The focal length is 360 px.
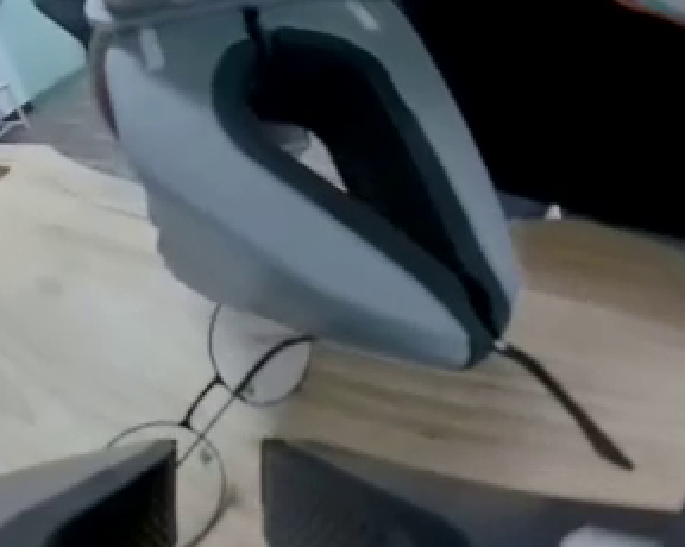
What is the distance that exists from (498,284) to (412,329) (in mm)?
31

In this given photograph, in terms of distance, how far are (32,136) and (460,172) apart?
10.687ft

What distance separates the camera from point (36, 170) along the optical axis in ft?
0.92

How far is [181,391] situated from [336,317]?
10.5 cm

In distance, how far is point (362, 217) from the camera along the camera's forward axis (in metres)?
0.09

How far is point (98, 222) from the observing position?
0.741ft

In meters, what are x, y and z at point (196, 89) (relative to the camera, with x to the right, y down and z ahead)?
(-0.035, -0.049, 0.082)

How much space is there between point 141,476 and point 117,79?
0.333 ft

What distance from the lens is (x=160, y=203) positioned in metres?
0.08

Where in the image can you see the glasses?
(208,412)

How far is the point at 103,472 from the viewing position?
5.6 centimetres

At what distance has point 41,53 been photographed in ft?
7.32

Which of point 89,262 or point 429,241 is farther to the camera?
point 89,262

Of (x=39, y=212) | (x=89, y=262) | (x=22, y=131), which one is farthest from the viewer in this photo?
(x=22, y=131)

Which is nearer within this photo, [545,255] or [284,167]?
[284,167]

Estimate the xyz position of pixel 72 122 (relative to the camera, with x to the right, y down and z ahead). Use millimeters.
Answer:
(-2003, -1233, 2117)

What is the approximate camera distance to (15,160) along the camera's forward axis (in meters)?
0.30

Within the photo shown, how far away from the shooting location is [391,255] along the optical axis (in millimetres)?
89
